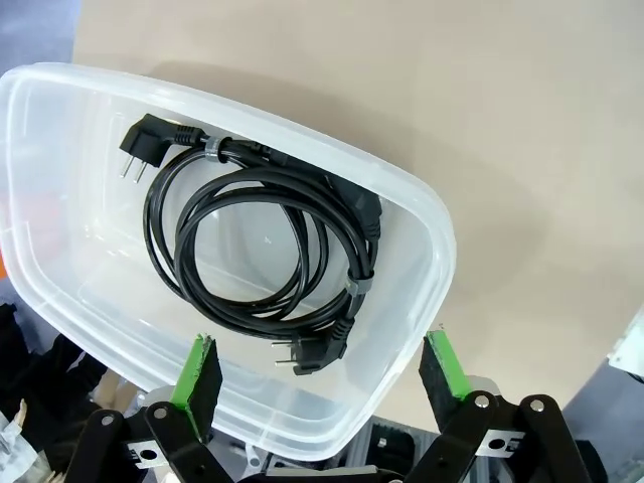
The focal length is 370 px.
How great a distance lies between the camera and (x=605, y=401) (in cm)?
119.6

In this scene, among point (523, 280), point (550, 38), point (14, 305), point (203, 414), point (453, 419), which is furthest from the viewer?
point (14, 305)

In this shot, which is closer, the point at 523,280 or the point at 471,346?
the point at 523,280

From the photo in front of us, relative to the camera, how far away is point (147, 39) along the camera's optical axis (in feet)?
0.818

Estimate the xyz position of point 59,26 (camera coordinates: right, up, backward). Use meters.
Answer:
(-1.203, 1.022, -1.136)

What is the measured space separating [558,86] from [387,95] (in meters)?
0.124

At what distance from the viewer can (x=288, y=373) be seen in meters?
0.294

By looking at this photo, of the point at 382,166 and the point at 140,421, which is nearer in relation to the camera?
the point at 140,421

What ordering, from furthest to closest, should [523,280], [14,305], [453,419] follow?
[14,305] → [523,280] → [453,419]

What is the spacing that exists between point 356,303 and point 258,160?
124 mm

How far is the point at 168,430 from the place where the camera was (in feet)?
0.273

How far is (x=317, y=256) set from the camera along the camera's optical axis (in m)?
0.281

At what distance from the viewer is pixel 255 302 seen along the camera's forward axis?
0.303 metres

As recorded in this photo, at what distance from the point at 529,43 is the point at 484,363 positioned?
0.886 feet

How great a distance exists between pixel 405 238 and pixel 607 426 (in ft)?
6.194

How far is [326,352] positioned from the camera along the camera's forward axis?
0.279 meters

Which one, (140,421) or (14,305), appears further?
(14,305)

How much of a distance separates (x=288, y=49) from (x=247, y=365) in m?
0.247

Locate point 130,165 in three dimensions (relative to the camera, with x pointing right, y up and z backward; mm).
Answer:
(-174, 76, -297)

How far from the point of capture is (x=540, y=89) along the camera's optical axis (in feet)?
0.663

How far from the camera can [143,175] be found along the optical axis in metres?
0.299

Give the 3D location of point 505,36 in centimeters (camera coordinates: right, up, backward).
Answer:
(12.4, 14.2, -19.4)

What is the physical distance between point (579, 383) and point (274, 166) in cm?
35.6
